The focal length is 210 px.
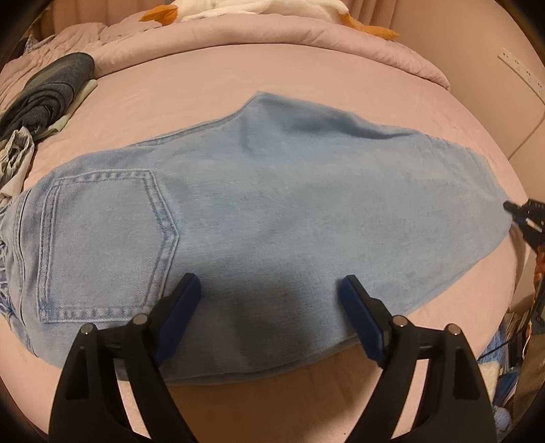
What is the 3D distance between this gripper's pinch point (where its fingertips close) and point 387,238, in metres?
0.085

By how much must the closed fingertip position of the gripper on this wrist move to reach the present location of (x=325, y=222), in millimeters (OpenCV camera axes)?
(34, -35, 1)

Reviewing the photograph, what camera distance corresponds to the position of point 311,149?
0.159 meters

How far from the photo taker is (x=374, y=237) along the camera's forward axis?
13.1cm

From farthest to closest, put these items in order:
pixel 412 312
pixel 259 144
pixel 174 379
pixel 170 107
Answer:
pixel 170 107 → pixel 259 144 → pixel 412 312 → pixel 174 379

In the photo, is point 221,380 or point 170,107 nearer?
point 221,380

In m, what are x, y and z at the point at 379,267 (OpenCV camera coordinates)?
(0.069, 0.029, 0.121)

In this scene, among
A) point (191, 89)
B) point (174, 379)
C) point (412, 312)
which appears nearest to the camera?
point (174, 379)

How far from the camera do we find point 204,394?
7.8cm

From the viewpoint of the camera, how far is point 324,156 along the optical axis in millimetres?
158

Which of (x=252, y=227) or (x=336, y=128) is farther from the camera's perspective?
(x=336, y=128)

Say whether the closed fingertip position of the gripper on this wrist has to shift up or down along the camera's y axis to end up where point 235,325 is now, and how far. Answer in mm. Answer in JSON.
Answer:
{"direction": "down", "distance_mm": 18}

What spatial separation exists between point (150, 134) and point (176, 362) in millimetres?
201

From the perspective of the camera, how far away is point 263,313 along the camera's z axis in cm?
10.2

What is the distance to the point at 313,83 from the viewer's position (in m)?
0.255

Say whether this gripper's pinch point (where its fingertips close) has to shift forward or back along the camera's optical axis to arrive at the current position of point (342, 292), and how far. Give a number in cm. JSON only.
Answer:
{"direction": "back", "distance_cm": 2.4}

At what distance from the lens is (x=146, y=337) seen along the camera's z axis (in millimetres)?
60

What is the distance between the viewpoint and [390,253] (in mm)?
127

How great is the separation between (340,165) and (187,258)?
130 millimetres

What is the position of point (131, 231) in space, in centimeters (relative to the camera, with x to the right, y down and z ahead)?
(-8.6, 0.5, 10.6)

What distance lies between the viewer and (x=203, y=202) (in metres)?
0.126

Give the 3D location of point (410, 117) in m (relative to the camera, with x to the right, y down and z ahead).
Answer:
(0.221, -0.170, 0.252)

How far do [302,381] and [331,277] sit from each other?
0.205 ft

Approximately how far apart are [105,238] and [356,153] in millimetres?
201

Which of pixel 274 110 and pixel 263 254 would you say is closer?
pixel 263 254

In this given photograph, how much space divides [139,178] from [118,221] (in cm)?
3.4

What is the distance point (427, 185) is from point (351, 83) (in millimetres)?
229
